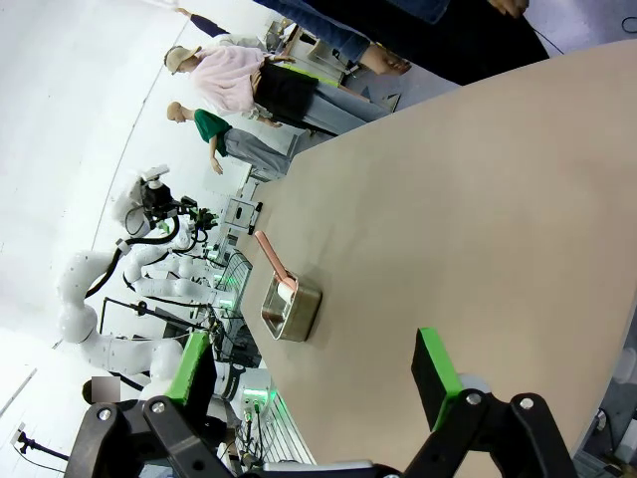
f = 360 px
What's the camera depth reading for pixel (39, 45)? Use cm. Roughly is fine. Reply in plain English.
From where the picture was taken, pixel (39, 45) is about 368 cm away.
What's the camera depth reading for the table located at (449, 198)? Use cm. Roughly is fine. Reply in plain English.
From where the picture was taken, the table located at (449, 198) is about 43 cm away.
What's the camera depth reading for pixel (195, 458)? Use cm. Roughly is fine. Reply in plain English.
From where the picture was taken, pixel (195, 458) is about 8 cm away.
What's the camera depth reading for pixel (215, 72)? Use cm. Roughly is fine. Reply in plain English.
From where the picture was taken, pixel (215, 72) is about 194 cm away.
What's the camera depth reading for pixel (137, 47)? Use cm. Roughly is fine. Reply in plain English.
From where the picture was taken, pixel (137, 47) is about 421 cm away.
